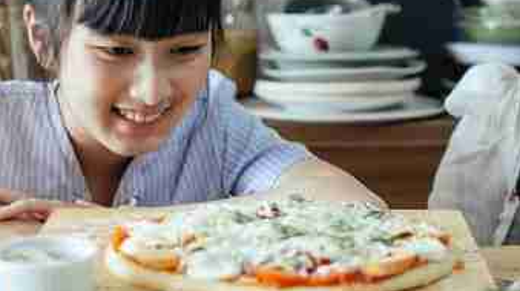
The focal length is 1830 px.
### What's the camera depth reading for the pizza at x=281, y=251? Roughly is fine.
1.5 m

